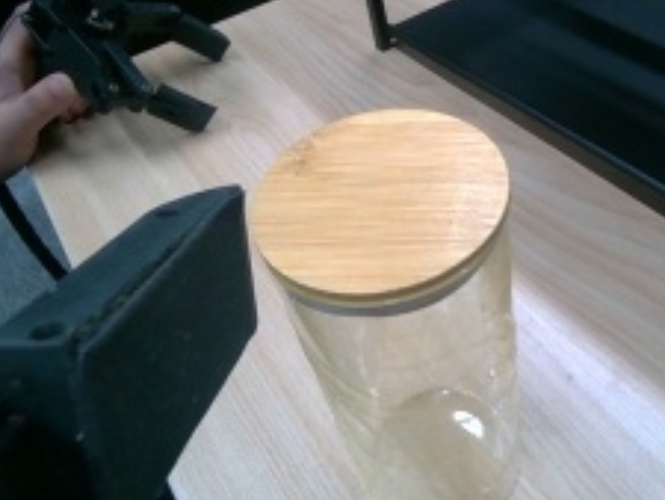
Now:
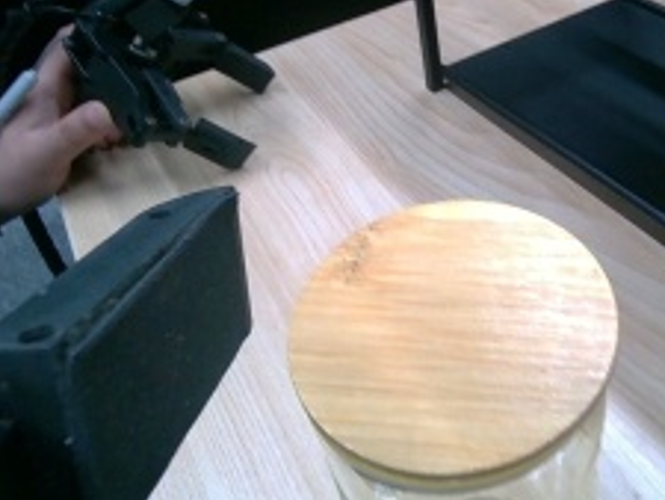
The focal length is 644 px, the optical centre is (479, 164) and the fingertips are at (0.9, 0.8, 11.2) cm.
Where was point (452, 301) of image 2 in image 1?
[380, 181]
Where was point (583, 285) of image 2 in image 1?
[484, 163]
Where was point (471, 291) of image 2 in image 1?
[396, 173]
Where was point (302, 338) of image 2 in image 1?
[263, 215]
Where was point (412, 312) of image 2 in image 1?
[349, 191]
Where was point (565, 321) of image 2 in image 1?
[469, 187]
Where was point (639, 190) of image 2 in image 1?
[576, 128]
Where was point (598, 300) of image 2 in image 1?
[495, 171]
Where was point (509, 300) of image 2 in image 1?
[426, 177]
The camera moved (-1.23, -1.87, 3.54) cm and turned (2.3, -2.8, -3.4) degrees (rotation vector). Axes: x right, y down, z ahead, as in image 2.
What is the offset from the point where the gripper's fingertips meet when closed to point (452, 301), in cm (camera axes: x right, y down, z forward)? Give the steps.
In image 1: (380, 181)
Lens distortion: small
Corrected for the turn = (380, 181) rotated by (-2.3, 2.8, 3.4) degrees = (410, 202)
Disparity in y = 202 - 301 = -99 px
Pixels from centre = 202 - 164 = 38 px
Depth = (focal length × move down - pixels from centre × move ahead) / disparity = (644 × (-1.87) - 38 × 3.54) / (-99) = (-1204.28 - 134.52) / (-99) = -1338.8 / (-99) = 13.5 cm
Right of the camera = (x - centre x) × depth / focal length = (452 - 479) × 13.5 / 644 = -0.6 cm
Down from the camera = (y - centre y) × depth / focal length = (301 - 164) × 13.5 / 644 = 2.9 cm
Offset = (right, down, depth) - fingertips = (-0.6, 2.9, 13.5) - (0.9, 0.8, 11.2) = (-1.5, 2.1, 2.3) cm
Between the fingers? no
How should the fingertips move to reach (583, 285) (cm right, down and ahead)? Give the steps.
In image 1: (484, 163)
Lens distortion: small
Corrected for the turn = (484, 163) rotated by (-2.3, 2.8, 3.4) degrees = (515, 190)
Disparity in y = 190 - 285 = -95 px
Pixels from centre = 190 - 164 = 26 px
Depth = (focal length × move down - pixels from centre × move ahead) / disparity = (644 × (-1.87) - 26 × 3.54) / (-95) = (-1204.28 - 92.04) / (-95) = -1296.32 / (-95) = 13.6 cm
Right of the camera = (x - centre x) × depth / focal length = (583 - 479) × 13.6 / 644 = 2.2 cm
Down from the camera = (y - centre y) × depth / focal length = (285 - 164) × 13.6 / 644 = 2.6 cm
Offset = (right, down, depth) - fingertips = (2.2, 2.6, 13.6) - (0.9, 0.8, 11.2) = (1.3, 1.8, 2.4) cm
Between the fingers? no
